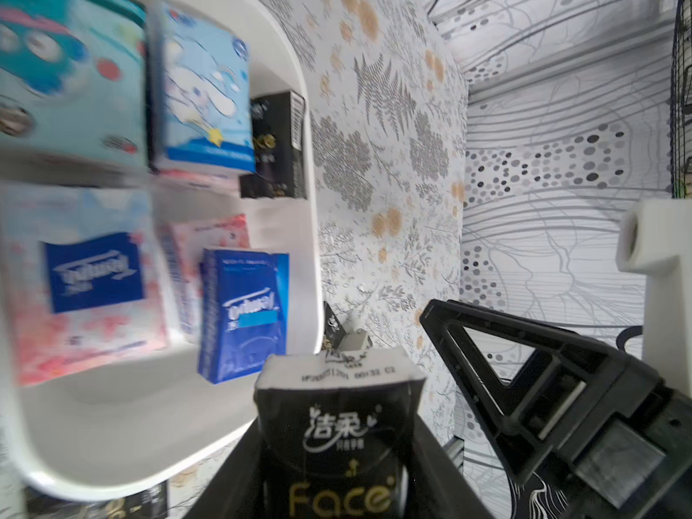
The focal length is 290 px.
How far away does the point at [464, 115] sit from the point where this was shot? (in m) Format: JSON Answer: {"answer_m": 0.667}
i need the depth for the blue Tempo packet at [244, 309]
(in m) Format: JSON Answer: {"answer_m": 0.175}
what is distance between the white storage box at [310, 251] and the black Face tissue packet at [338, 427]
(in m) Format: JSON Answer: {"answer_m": 0.163}
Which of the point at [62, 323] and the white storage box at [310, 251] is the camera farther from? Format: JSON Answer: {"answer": "white storage box at [310, 251]"}
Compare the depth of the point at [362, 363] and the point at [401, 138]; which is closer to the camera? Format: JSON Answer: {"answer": "point at [362, 363]"}
